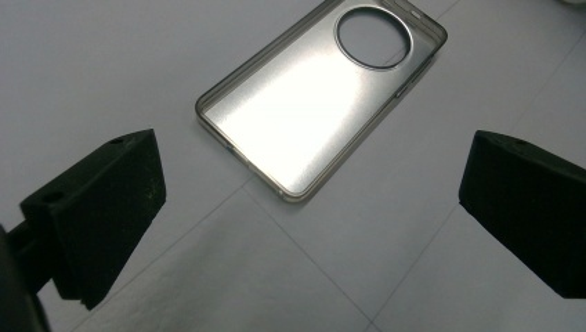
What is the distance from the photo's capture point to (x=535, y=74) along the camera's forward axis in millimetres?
222

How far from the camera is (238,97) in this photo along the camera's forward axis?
17.6cm

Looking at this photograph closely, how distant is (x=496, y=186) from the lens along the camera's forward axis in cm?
7.7

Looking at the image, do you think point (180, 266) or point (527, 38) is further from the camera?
point (527, 38)

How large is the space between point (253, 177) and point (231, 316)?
6.7 centimetres

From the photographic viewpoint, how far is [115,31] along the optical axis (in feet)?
0.59

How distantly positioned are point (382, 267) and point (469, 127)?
111mm

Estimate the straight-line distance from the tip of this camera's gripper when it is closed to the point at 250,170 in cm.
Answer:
6.1

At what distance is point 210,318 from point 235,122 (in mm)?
100

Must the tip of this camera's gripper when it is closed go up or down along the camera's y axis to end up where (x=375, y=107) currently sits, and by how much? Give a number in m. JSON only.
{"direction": "up", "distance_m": 0.033}

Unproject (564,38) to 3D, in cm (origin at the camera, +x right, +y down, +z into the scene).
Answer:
(22.1, -10.4, 24.3)

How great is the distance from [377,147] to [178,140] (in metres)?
0.11

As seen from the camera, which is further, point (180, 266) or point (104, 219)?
point (180, 266)

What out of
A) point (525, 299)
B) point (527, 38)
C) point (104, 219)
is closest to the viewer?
point (104, 219)

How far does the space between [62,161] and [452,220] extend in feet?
0.68

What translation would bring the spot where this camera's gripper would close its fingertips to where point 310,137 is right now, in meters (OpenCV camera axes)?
(0.005, -0.012, 0.067)

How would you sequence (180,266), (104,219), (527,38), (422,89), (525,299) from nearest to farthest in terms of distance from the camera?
1. (104,219)
2. (180,266)
3. (525,299)
4. (422,89)
5. (527,38)

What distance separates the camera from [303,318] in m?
0.14

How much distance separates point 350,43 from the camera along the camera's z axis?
20.5 cm

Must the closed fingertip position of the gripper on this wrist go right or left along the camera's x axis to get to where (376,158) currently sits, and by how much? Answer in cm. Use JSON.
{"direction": "right", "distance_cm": 4.4}

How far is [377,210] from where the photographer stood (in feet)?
0.54

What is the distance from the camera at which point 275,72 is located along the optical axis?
187mm

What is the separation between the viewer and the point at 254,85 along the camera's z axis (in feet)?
0.59

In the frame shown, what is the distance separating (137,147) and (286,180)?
0.09 m

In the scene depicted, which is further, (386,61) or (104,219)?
(386,61)

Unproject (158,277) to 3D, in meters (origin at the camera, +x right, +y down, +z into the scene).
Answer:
(-0.062, 0.051, 0.136)

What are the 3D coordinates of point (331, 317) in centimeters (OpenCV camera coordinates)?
(1.8, 7.2, 14.2)
